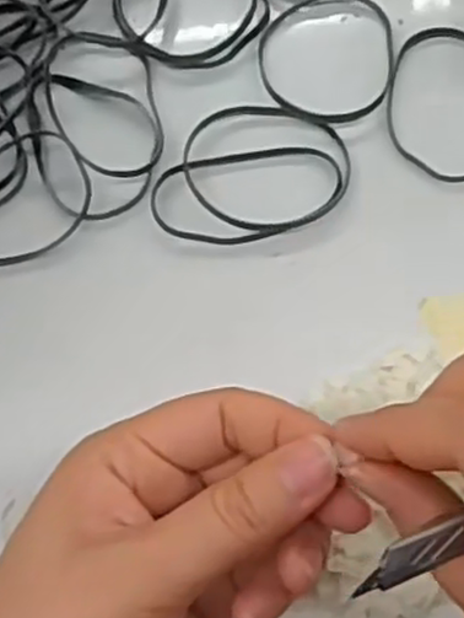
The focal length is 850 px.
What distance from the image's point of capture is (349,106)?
33.6 centimetres

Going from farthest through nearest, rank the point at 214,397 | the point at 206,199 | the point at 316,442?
the point at 206,199 → the point at 214,397 → the point at 316,442

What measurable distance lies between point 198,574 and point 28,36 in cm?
24.0

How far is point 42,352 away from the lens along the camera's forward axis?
0.324 metres

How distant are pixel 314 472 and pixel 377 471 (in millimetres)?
18

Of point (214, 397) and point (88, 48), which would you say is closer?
point (214, 397)

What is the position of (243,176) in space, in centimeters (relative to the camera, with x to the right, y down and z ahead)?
(0.5, -5.2, 33.1)

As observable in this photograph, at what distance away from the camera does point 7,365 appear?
325 mm

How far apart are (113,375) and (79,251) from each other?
5.0cm

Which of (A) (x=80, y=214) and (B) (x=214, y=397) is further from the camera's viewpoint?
(A) (x=80, y=214)

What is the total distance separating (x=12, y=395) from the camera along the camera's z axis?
0.323 meters

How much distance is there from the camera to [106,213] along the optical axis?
33.6cm

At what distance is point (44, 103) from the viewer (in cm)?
35.3

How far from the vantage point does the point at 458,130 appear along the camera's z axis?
33.0cm

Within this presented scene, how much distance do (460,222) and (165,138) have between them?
0.397ft

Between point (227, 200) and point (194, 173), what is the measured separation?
1.7 cm

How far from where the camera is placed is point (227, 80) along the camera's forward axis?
1.142 ft

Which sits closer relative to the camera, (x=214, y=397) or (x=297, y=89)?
(x=214, y=397)

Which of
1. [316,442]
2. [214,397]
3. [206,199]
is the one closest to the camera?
[316,442]

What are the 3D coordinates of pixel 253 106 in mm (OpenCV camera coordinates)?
(9, -81, 341)

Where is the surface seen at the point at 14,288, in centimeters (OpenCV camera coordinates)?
(-8.1, -0.8, 33.2)

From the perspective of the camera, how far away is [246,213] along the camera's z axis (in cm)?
32.7

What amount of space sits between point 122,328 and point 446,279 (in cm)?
12.4
